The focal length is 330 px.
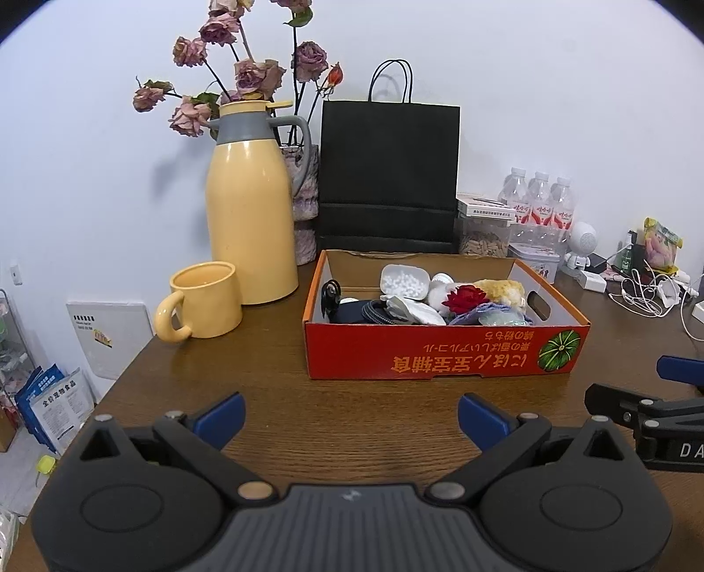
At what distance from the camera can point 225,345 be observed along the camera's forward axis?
39.6cm

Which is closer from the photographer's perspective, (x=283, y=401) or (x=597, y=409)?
(x=597, y=409)

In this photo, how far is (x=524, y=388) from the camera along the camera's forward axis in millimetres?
324

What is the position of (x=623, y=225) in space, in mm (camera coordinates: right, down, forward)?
(737, -251, 635)

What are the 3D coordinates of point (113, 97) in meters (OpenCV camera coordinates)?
(-0.634, -0.584, 0.535)

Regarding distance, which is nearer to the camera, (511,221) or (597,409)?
(597,409)

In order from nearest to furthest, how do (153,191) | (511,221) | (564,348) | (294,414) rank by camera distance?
1. (294,414)
2. (564,348)
3. (511,221)
4. (153,191)

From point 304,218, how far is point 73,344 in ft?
3.64

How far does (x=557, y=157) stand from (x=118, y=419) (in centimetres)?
92.6

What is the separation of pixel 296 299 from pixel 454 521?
0.48 m

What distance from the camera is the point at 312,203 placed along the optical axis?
58.7 cm

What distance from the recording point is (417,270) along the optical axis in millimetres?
441

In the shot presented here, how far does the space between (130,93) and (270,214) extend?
0.63 meters

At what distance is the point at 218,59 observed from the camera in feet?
1.65

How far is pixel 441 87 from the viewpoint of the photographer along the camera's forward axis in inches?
21.33

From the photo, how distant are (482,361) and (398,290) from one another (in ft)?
0.53

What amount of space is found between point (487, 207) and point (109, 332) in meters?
1.15

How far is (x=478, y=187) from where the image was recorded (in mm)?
645

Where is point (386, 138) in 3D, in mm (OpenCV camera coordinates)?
(61, -321, 521)

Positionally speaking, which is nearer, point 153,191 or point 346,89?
point 346,89

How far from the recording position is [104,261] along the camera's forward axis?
76.9 cm

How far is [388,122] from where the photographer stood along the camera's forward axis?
0.51 meters

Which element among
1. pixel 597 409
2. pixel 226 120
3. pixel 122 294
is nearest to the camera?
pixel 597 409
